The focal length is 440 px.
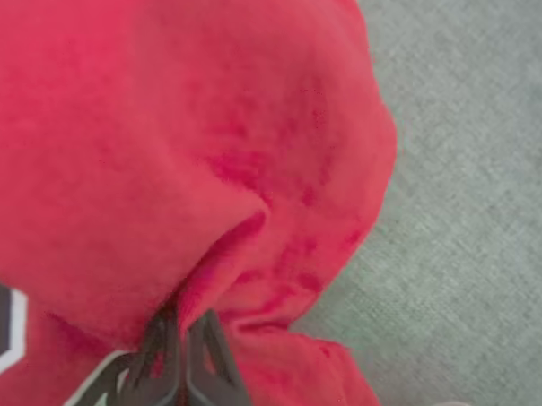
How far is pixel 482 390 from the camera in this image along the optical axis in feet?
0.465

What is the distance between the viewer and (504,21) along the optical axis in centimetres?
17.1

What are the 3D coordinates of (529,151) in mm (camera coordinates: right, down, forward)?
(80, -16, 162)

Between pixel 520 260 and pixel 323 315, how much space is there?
6.5cm

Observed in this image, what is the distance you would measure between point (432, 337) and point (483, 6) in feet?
0.366

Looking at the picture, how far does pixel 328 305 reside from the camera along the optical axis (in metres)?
0.134

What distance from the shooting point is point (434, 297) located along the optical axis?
0.143m

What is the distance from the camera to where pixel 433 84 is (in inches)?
6.18

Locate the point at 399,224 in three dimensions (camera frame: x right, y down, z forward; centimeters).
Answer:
(3.7, 0.7, 14.4)

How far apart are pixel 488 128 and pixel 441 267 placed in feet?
0.157

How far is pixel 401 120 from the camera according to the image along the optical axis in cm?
15.1

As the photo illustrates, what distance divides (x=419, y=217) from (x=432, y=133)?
0.090 ft

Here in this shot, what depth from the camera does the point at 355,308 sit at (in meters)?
0.136

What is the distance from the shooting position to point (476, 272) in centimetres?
14.8

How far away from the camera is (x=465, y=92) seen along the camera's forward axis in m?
0.160

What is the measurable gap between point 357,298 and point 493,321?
4.2cm

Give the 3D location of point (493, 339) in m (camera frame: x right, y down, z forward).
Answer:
(0.065, 0.041, 0.146)
